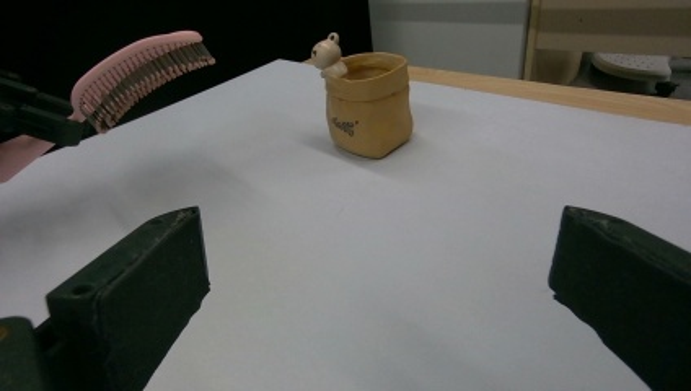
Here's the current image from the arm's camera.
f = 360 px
Q: Please work out how wide the cup is. Use cm. Round it. Leave out the unit.
A: 7
Q: Taking depth into account, what's the distance between the cup at (369, 105) and the brush at (139, 74)? Use cm. Round it. Leave out the unit.
A: 19
Q: Looking at this photo, what's the depth of the brush? Use cm. Round it. Leave out the unit.
A: 28
